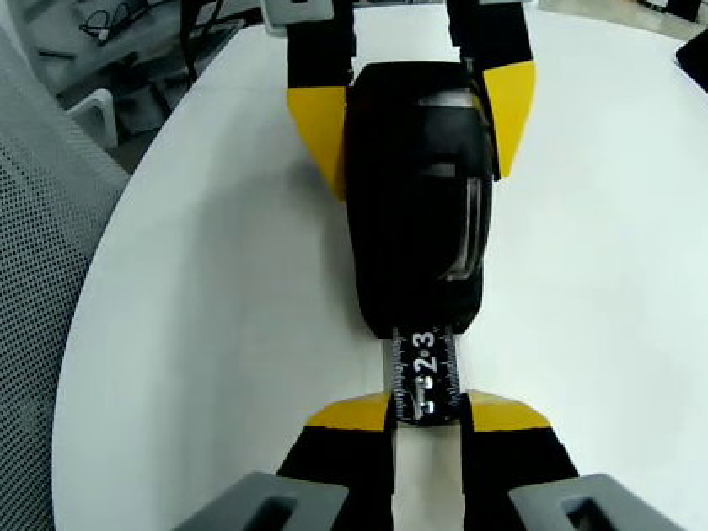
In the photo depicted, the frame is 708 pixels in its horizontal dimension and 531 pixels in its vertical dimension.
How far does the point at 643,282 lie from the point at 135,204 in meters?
0.31

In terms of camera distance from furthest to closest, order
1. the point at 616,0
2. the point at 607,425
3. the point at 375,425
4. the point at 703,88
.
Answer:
the point at 616,0 → the point at 703,88 → the point at 607,425 → the point at 375,425

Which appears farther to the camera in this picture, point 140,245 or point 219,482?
point 140,245

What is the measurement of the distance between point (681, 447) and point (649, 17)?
416.7cm

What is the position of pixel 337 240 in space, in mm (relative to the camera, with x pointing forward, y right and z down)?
(175, -8, -12)

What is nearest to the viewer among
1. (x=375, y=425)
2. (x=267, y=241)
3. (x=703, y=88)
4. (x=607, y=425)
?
(x=375, y=425)

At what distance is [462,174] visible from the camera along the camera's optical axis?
0.09 metres

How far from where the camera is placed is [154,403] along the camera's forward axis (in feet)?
0.46

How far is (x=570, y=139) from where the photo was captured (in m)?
0.19

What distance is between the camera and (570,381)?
12.0cm

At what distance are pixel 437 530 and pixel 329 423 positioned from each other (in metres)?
0.07

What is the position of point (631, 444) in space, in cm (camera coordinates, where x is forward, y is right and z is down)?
(9.9, 10.6, 7.8)

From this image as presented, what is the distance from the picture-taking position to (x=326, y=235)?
17.7 cm

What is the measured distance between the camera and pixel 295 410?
0.13m

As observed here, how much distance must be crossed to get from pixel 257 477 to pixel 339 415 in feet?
0.11

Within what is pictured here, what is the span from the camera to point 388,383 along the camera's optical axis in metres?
0.13

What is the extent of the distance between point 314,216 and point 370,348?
77 mm

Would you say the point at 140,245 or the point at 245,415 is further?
the point at 140,245

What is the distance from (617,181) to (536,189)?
0.194 feet

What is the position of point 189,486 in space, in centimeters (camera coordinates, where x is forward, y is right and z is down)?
(12.0, -7.4, 9.4)

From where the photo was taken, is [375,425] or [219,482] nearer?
[375,425]

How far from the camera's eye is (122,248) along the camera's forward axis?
0.20m

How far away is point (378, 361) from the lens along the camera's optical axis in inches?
5.51
